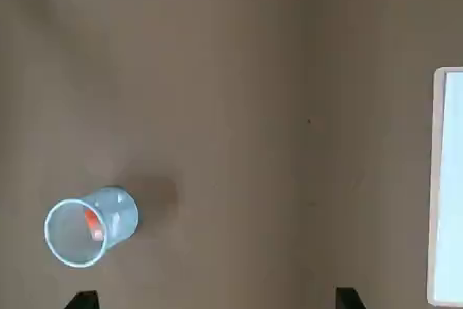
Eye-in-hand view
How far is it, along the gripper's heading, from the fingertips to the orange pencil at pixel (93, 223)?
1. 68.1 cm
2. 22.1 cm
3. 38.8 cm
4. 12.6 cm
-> 3
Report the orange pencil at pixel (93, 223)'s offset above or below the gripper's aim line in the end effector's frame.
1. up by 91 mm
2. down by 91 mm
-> 2
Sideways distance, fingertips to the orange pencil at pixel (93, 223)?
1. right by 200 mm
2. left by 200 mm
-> 2
